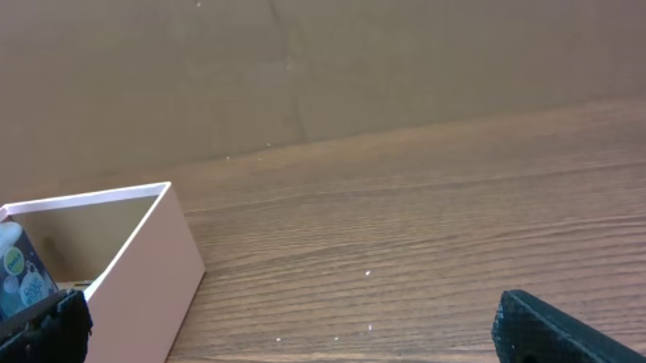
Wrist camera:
the box at 153,284 distance from the spot at 80,101 (inches) = 17.6
farther from camera (the spot at 454,144 vs the box at 153,284) = spot at 454,144
farther from camera (the spot at 155,266 vs the spot at 57,255) = spot at 57,255
